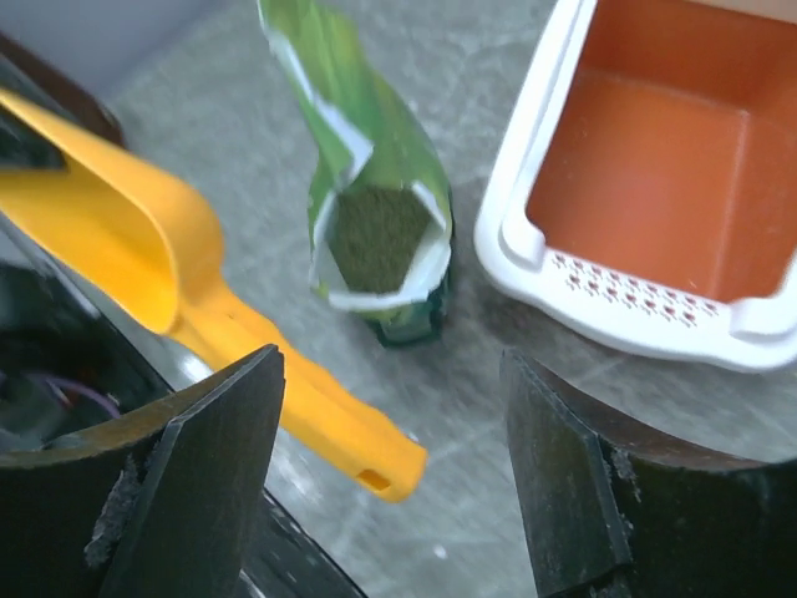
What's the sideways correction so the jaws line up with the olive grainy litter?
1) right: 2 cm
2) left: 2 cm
2) left: 2 cm
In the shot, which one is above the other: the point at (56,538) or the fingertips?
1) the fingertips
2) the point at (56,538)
1) the fingertips
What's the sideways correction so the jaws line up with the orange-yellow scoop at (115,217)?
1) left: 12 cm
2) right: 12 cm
1) left: 12 cm
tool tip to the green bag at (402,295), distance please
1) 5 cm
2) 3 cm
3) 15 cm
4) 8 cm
3) 15 cm
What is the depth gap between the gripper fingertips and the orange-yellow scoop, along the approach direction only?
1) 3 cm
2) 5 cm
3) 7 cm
3) 7 cm
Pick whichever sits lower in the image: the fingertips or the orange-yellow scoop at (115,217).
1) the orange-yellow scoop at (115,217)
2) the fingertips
2) the fingertips
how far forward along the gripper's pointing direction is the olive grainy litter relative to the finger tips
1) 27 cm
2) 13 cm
1) 27 cm
